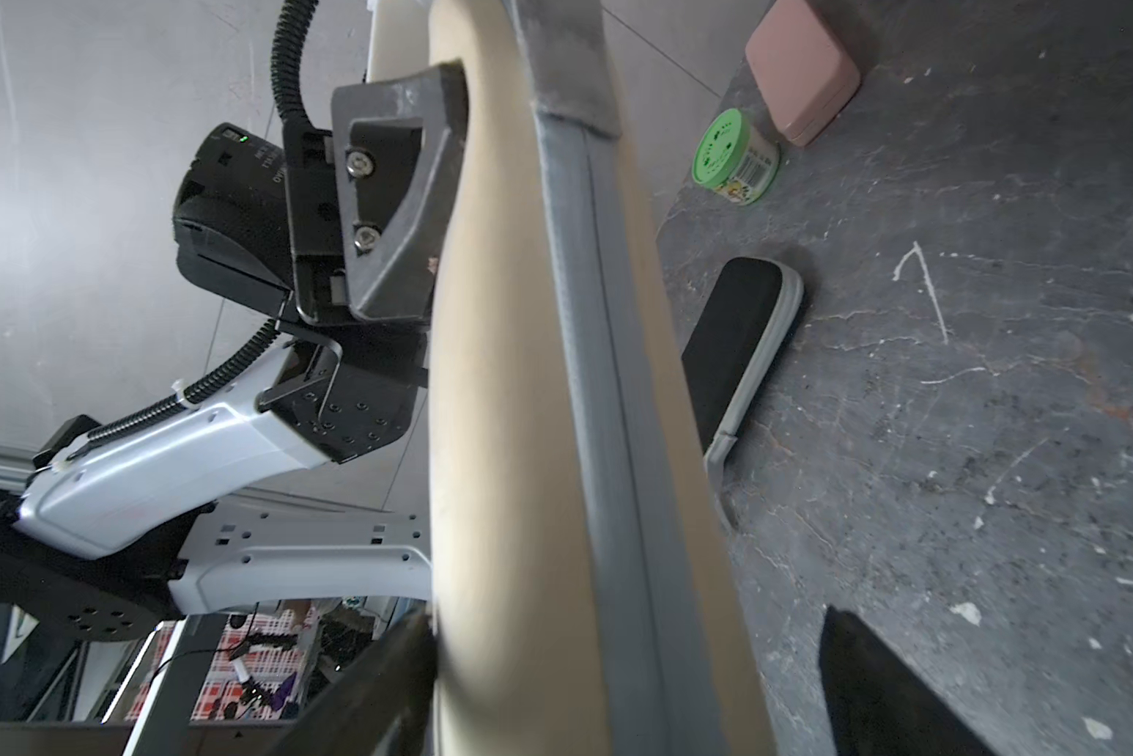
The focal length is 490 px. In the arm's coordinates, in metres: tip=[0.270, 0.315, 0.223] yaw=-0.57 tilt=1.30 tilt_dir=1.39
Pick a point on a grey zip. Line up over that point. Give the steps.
Grey zip: at (588, 365)
Where the gripper would land: (1071, 693)
Offset right in the picture ~ 0.028 m, ignoring height (the point only appears left of the landing spot because of the viewpoint)
Offset up in the picture ~ 0.030 m
Picture right, in the arm's axes = (cos(yaw), sin(yaw)) = (cos(-0.57), sin(-0.57)) = (0.842, -0.540)
Picture up, in the arm's axes = (-sin(yaw), cos(yaw)) = (0.540, 0.842)
Move = offset right * picture right + offset up * picture up = 0.028 * (0.842, -0.540) + 0.030 * (0.540, 0.842) = (0.040, 0.010) m
Target = tip + move = (0.270, 0.315) + (0.040, 0.010) = (0.310, 0.325) m
Distance to move = sqrt(0.040**2 + 0.010**2) = 0.041 m
Lined up before moving (within 0.02 m)? 0.041 >= 0.02, so no
